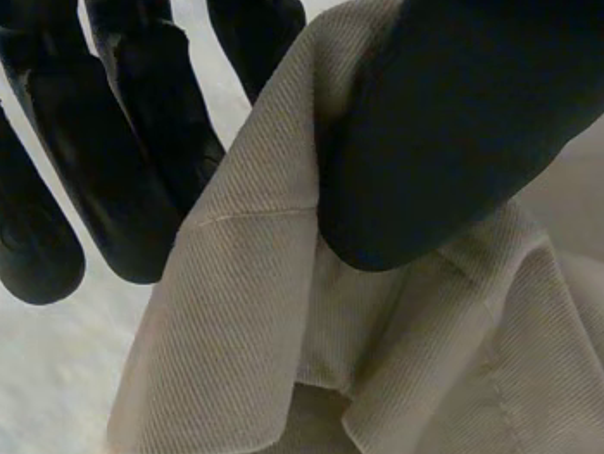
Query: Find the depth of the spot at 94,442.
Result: ~0.628 m
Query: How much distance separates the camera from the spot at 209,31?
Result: ~0.722 m
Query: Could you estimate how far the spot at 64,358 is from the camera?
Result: ~0.628 m
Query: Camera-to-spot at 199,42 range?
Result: ~0.717 m
